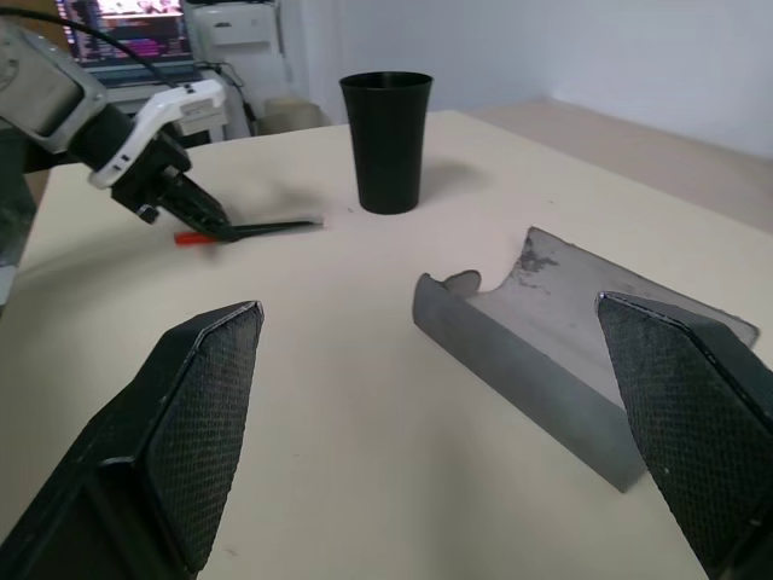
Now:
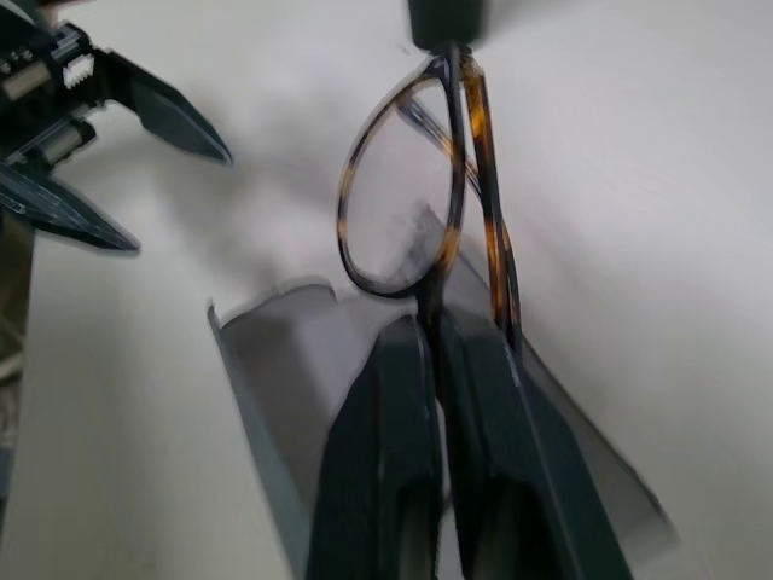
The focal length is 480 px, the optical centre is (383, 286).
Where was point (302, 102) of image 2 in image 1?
[263, 249]
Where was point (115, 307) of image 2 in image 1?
[62, 404]
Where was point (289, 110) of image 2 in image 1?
[251, 254]
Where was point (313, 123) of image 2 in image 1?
[270, 265]
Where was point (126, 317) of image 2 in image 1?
[72, 412]
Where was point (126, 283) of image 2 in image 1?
[78, 384]
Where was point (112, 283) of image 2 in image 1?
[64, 384]
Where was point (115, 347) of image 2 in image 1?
[55, 439]
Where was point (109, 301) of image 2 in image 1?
[57, 399]
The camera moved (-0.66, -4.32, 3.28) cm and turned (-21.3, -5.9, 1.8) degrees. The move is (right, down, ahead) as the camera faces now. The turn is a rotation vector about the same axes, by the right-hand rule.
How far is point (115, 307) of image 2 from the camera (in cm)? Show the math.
Match in image 1: (62, 404)
Lens distortion: small
With the camera's turn undone = (62, 404) rotated by (21.3, 5.9, -1.8) degrees = (136, 230)
Shift in y = 230 - 307 = -77 px
Pixels from centre = 230 - 286 = -56 px
Depth = (focal length · move down - pixels from centre · move ahead) / shift = (480 · (-4.32) - (-56) · 3.28) / (-77) = (-2073.6 - (-183.68)) / (-77) = -1889.92 / (-77) = 24.5 cm
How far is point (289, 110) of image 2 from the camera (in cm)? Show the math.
Match in image 1: (251, 254)
Lens distortion: small
With the camera's turn undone = (251, 254) rotated by (21.3, 5.9, -1.8) degrees = (289, 68)
Shift in y = 68 - 110 = -42 px
Pixels from centre = 68 - 286 = -218 px
Depth = (focal length · move down - pixels from centre · move ahead) / shift = (480 · (-4.32) - (-218) · 3.28) / (-42) = (-2073.6 - (-715.04)) / (-42) = -1358.56 / (-42) = 32.3 cm
